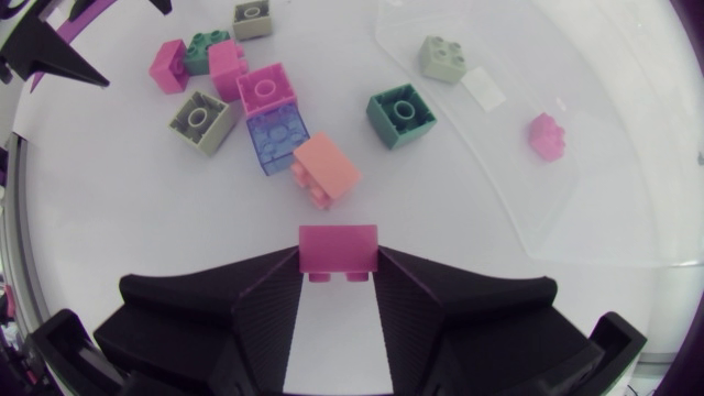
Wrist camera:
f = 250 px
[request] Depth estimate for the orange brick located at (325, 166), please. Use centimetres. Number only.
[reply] 11.9
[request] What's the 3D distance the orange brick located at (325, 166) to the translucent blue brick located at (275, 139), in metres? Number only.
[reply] 0.036
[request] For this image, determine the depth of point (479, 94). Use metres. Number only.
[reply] 0.183
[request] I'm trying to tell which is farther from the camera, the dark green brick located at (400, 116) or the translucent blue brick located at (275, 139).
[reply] dark green brick
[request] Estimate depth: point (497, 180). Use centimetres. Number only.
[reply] 16.2
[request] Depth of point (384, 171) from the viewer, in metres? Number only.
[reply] 0.154
